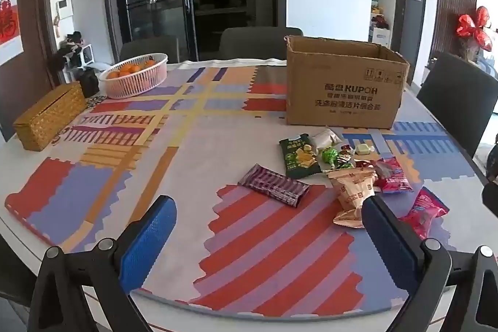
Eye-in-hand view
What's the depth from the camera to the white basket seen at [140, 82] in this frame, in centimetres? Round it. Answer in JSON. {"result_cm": 59}
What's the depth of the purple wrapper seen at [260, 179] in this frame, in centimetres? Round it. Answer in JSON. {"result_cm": 32}
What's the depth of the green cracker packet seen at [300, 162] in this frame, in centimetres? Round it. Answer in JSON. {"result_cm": 34}
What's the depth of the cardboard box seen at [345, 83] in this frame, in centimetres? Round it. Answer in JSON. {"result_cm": 39}
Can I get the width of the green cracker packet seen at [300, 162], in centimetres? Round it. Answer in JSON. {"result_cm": 5}
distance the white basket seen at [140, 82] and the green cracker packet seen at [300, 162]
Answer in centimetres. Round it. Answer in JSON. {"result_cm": 55}
